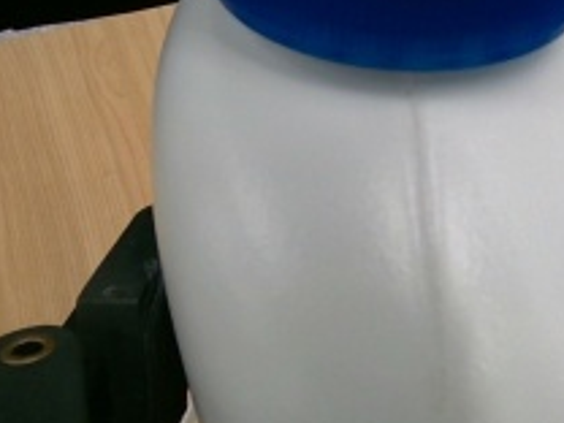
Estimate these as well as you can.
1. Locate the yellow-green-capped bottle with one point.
yellow-green-capped bottle not visible
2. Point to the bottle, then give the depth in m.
(405, 256), 0.06 metres
